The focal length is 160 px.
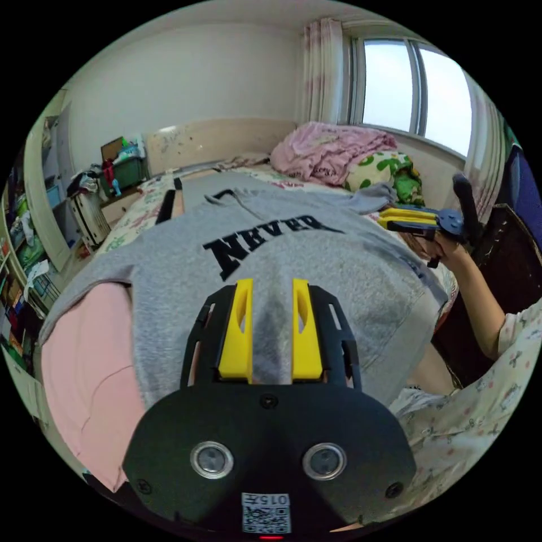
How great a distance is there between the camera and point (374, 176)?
750 millimetres

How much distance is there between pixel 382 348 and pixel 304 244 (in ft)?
0.916

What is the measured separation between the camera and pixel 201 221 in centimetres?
47.5

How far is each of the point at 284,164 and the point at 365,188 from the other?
758 mm

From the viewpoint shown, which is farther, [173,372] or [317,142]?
[317,142]

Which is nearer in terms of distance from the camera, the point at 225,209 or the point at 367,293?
the point at 367,293

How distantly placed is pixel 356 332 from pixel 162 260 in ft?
1.385

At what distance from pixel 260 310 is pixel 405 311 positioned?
0.280 metres

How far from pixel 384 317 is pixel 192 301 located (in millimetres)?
342

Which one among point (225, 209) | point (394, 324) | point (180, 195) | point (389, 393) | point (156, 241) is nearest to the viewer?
point (389, 393)

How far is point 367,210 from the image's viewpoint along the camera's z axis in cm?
61.3

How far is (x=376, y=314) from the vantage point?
0.810 ft

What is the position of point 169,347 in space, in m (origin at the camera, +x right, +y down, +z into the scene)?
(-0.153, 0.105, 0.191)

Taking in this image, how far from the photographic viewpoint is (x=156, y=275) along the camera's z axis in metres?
0.283

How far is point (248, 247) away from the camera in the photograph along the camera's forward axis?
1.205ft

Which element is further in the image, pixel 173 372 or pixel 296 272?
pixel 296 272

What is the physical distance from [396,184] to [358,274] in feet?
3.376

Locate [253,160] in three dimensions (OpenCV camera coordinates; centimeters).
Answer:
(-21.8, -129.0, 149.0)

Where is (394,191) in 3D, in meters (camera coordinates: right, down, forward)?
(0.772, -0.538, 0.745)

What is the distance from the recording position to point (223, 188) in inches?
32.14

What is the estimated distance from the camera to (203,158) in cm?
165.5

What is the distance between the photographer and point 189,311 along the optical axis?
24.1 cm

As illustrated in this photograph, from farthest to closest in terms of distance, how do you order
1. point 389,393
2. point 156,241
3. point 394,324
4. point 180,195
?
point 180,195, point 156,241, point 394,324, point 389,393
